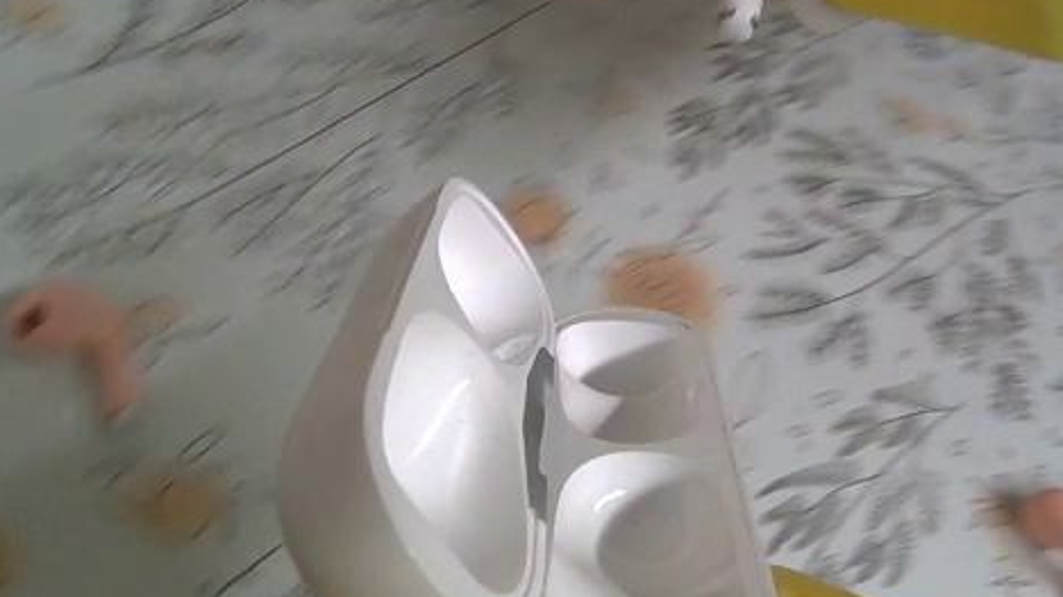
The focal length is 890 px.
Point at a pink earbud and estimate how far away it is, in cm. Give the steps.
Position in the image: (55, 321)
Edges: (25, 293), (142, 387)
Size in pixels = sqrt((142 - 25)**2 + (387 - 293)**2) = 150 px
Physical size ~ 2.9 cm
Distance from the camera = focal length * physical size / size in pixels = 890 * 2.9 / 150 = 17.2 cm
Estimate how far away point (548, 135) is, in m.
0.240
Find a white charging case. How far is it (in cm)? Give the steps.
Position in the image: (500, 468)
Edges: (323, 362), (770, 579)
Size in pixels = sqrt((770 - 323)**2 + (579 - 362)**2) = 497 px
Physical size ~ 4.0 cm
Distance from the camera = focal length * physical size / size in pixels = 890 * 4.0 / 497 = 7.2 cm
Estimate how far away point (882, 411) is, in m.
0.224
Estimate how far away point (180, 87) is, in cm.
21.6
